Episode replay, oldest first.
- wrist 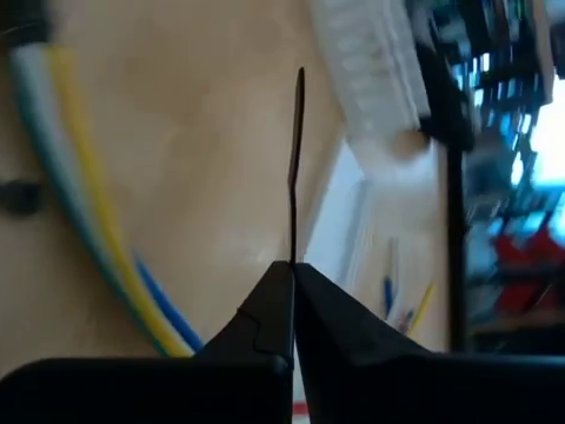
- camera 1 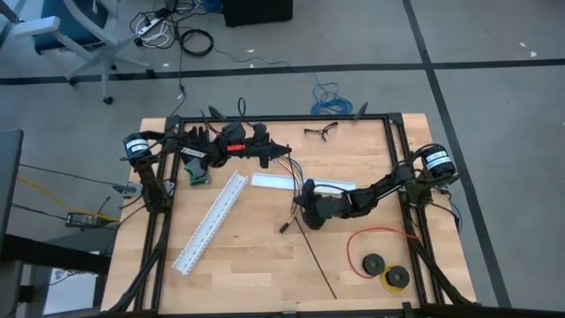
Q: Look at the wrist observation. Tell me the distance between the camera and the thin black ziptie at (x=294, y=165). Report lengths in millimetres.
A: 231
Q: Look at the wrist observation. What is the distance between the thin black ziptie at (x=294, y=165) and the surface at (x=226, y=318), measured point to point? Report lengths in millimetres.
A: 107
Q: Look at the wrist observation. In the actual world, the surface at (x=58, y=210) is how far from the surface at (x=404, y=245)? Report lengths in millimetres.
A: 336
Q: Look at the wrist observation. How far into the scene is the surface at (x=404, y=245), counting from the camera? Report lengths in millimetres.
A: 385
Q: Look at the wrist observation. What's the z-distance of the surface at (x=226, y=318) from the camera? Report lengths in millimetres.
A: 158
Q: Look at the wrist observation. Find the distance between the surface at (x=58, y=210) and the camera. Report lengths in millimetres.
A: 104
